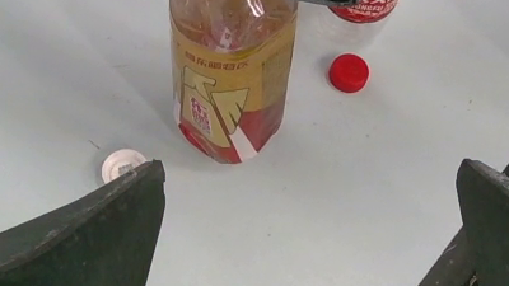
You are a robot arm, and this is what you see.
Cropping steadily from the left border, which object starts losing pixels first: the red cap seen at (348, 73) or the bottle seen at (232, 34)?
The bottle.
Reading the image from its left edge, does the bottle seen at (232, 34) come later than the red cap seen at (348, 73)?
No.
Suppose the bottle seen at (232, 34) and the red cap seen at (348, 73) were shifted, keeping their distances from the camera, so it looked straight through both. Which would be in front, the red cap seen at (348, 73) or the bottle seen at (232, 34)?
The bottle.
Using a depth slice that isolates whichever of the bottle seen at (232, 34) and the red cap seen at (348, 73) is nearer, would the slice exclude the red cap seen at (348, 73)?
Yes.
